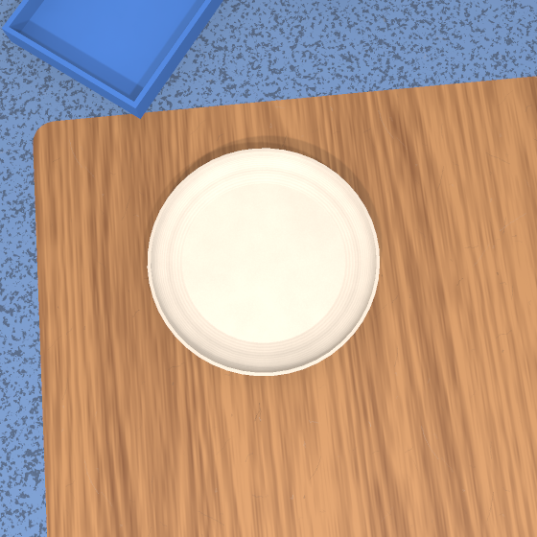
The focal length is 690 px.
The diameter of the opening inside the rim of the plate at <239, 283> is 0.136 m.
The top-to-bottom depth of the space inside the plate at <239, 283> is 0.008 m.
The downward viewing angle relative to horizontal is 79 degrees.
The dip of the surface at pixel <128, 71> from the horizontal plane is 0 degrees.
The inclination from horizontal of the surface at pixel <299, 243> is 0 degrees.
